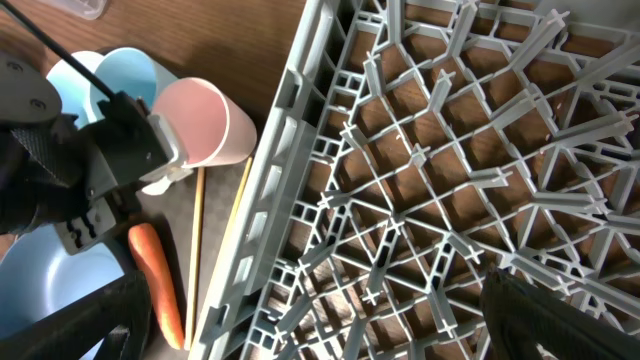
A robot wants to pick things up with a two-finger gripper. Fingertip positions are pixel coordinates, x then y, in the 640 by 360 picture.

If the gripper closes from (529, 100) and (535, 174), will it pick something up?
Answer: No

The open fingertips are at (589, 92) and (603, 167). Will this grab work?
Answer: Yes

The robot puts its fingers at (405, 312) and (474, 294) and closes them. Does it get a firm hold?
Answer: Yes

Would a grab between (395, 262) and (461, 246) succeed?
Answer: No

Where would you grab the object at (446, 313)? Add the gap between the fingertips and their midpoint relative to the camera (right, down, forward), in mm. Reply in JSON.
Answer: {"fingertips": [[416, 305], [458, 291]], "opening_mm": 37, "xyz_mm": [103, 103, 277]}

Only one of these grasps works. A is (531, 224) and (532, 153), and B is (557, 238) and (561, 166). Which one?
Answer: B

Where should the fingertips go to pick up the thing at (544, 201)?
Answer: [[554, 224], [564, 179]]

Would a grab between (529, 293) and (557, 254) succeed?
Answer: Yes

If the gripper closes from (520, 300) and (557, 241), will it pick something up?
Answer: Yes

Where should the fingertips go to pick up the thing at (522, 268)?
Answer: [[531, 291], [553, 253]]

